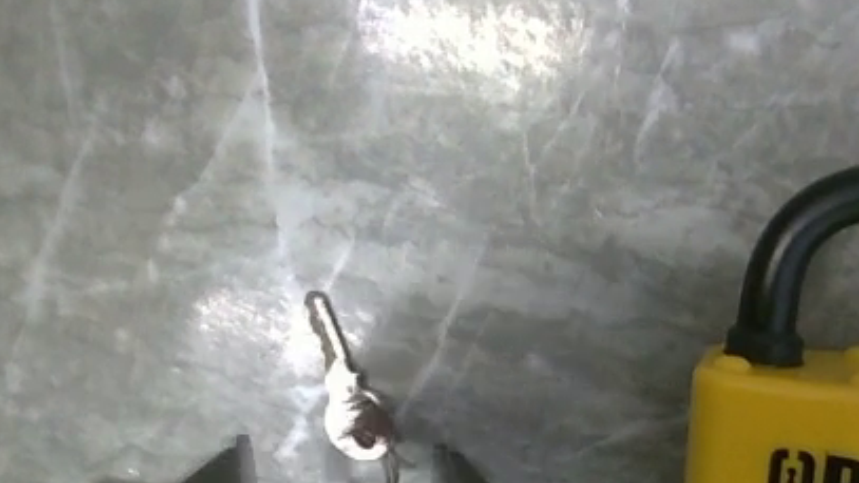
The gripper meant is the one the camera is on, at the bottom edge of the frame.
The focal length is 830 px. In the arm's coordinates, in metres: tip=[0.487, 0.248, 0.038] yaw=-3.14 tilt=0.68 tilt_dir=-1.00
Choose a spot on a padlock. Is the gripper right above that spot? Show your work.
Padlock: pixel (853, 477)
Spot straight below the gripper: (380, 428)
Gap right in the picture ≈ 0.079 m
Gap up in the picture ≈ 0.015 m (measured parallel to the ground, though from here the point appears below the landing spot)
Picture right, in the arm's axes = (cos(yaw), sin(yaw)) = (cos(-3.14), sin(-3.14)) = (-1.000, -0.002)
Picture up, in the arm's axes = (-sin(yaw), cos(yaw)) = (0.002, -1.000)
Move = gap right × picture right + gap up × picture up = 0.079 × (-1.000, -0.002) + 0.015 × (0.002, -1.000) = (-0.079, -0.015) m
Target = tip + move = (0.487, 0.248) + (-0.079, -0.015) = (0.408, 0.233) m
Distance to move = √((-0.079)² + (-0.015)²) = 0.080 m
Lined up (within 0.02 m)? 0.080 ≥ 0.02, so no
